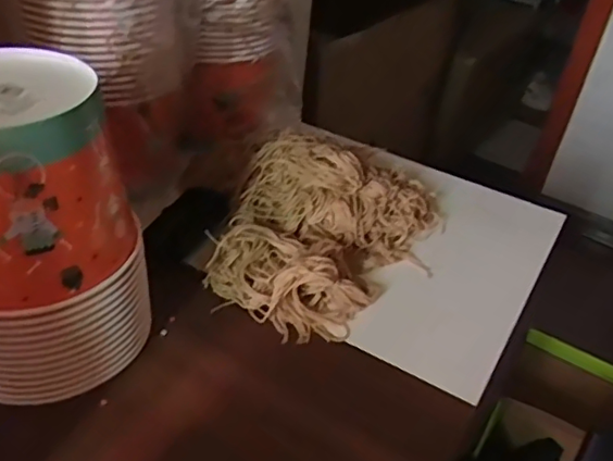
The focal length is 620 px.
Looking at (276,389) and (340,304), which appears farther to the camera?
(340,304)

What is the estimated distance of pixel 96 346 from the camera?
0.479m

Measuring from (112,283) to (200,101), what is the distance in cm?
37.2

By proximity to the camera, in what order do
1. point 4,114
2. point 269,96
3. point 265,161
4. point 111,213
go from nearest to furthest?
point 4,114, point 111,213, point 265,161, point 269,96

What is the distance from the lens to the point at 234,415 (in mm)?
478

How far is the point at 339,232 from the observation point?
0.659 metres

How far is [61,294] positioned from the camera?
17.15 inches

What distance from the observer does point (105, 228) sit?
1.467ft

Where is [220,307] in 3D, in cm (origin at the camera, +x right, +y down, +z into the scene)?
(-8.2, 7.3, 58.6)

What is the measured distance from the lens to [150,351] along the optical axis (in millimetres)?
539

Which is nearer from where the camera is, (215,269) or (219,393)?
(219,393)

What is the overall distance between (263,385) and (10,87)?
0.293 meters

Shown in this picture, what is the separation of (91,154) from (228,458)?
24.1cm

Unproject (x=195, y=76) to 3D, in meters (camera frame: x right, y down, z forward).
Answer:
(-0.136, -0.188, 0.755)

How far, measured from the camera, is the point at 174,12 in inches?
23.18

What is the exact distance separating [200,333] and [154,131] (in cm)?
21.6

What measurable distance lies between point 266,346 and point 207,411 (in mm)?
88

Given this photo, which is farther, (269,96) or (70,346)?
(269,96)

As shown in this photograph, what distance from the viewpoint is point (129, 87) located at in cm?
59.6

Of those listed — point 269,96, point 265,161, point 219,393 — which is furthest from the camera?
point 269,96

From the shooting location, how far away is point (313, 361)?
1.759ft

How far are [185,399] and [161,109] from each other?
0.290 meters

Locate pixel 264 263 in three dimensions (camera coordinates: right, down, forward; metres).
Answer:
(-0.041, 0.032, 0.604)
